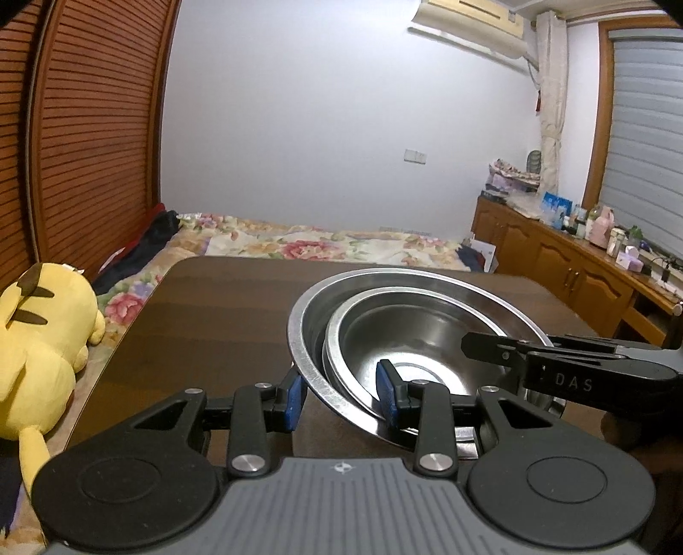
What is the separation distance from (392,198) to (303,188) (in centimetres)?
64.7

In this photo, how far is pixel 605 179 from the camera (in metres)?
1.439

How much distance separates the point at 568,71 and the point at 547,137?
619mm

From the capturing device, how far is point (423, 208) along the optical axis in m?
2.317

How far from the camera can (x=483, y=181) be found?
2.254 metres

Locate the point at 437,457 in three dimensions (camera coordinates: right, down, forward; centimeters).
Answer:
(2.1, 3.6, 6.3)

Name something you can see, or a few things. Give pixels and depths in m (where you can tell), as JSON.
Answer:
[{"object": "wooden cabinet", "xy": [555, 265], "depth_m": 1.479}, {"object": "dark wooden table", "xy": [213, 307], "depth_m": 0.355}, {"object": "yellow plush toy", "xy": [42, 341]}, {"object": "floral bedcover", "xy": [319, 243], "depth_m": 1.388}, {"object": "outer bowl", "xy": [305, 329], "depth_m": 0.170}, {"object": "smaller bowl", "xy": [410, 341], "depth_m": 0.223}]

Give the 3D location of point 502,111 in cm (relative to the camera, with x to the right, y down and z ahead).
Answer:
(124.5, -146.0, 197.7)

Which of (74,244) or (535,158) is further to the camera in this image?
(535,158)

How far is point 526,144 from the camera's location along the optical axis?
6.920 feet

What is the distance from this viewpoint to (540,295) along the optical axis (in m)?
0.536

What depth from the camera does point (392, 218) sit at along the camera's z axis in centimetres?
233.3

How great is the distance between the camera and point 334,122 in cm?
193.4

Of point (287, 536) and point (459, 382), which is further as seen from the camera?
point (459, 382)

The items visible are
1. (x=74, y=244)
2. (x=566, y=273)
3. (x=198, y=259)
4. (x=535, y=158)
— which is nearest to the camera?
(x=198, y=259)

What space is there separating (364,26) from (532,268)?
1.972 m

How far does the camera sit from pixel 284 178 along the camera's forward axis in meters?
2.075

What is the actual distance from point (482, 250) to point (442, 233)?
0.385 meters
